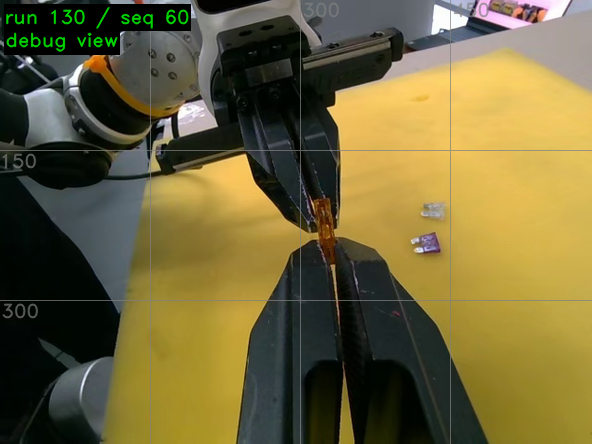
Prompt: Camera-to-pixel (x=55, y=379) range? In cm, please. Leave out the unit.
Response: 40

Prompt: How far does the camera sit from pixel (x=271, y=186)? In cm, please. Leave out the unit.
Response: 12

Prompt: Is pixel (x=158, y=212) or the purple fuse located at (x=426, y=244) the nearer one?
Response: purple fuse located at (x=426, y=244)

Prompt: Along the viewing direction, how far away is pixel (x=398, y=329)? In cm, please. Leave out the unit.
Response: 6

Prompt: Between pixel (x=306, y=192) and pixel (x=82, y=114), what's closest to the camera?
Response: pixel (x=306, y=192)

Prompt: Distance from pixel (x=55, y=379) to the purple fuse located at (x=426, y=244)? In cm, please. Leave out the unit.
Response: 42

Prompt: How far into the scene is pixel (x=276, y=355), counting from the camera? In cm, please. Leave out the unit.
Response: 6

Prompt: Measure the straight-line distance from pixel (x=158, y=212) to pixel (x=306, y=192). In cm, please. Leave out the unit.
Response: 29

